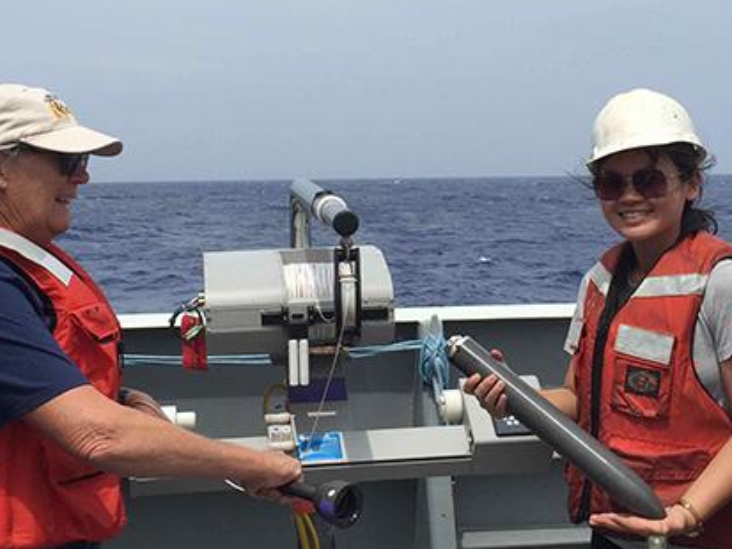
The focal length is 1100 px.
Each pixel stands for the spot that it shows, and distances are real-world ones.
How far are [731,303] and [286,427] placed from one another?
125 cm

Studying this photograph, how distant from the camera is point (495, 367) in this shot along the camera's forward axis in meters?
2.50

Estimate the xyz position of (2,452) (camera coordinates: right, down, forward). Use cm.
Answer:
(-67, 33, 204)

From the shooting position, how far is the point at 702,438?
237 centimetres

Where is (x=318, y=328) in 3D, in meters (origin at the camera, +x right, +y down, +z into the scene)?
(-0.12, 0.14, 2.82)

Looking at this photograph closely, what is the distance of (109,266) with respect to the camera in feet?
65.5

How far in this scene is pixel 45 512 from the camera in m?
2.07

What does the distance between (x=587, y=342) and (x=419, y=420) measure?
1.95m

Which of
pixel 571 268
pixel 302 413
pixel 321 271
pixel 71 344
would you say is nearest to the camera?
pixel 71 344

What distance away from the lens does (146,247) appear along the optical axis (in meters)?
24.9

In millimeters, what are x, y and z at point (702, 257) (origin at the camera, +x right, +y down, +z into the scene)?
(734, -37, 2384)

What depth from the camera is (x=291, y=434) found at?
9.67 ft

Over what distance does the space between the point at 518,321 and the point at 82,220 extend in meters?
33.5

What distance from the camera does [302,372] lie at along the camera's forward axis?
2816 mm

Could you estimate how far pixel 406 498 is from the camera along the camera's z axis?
4.57 m

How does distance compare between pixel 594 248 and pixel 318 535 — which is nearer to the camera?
pixel 318 535

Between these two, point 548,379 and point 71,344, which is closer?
point 71,344

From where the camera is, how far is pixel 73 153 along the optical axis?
2.11 m

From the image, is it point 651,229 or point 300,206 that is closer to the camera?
point 651,229

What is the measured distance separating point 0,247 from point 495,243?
24.3m

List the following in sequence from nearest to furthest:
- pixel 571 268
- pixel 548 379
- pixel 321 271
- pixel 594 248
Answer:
pixel 321 271 < pixel 548 379 < pixel 571 268 < pixel 594 248

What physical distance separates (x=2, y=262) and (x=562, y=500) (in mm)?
3205

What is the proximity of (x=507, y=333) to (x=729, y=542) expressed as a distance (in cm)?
237
